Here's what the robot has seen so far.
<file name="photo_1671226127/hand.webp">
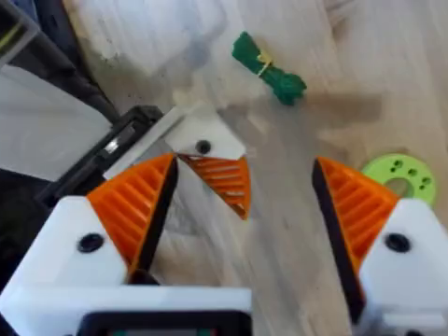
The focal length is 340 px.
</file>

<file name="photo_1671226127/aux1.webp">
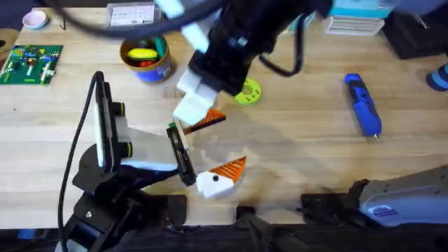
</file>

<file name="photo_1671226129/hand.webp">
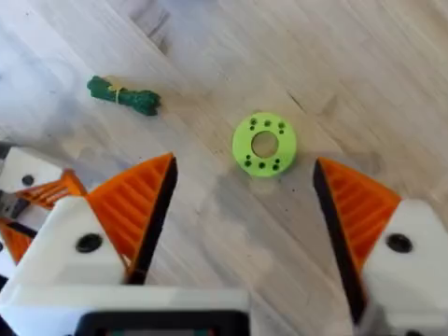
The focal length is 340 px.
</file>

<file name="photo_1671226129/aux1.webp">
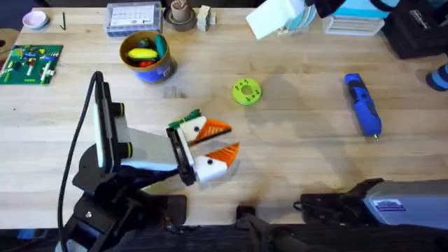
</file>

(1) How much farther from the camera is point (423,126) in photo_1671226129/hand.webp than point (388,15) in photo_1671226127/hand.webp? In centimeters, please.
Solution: 9.1 centimeters.
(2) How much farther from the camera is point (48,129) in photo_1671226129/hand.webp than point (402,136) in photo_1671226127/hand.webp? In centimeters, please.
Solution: 11.2 centimeters.
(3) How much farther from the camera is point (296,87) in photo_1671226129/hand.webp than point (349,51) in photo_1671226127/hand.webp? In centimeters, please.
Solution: 9.2 centimeters.
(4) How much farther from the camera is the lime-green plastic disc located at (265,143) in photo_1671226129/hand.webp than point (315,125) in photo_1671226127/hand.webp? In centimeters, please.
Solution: 7.1 centimeters.
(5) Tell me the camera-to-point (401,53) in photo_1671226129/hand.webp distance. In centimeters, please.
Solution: 47.3 centimeters.
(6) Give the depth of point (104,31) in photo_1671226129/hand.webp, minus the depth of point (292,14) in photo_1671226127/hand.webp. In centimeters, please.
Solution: 11.4 centimeters.
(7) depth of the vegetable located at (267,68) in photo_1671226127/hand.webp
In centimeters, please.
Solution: 38.7 centimeters.
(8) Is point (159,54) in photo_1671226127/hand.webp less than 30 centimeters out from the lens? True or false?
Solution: False.
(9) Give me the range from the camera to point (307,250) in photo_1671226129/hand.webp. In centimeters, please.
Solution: 48.8 centimeters.
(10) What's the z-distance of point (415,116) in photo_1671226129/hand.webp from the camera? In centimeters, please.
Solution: 47.3 centimeters.
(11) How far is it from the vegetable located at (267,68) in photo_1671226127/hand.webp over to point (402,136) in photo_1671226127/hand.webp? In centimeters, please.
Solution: 18.3 centimeters.
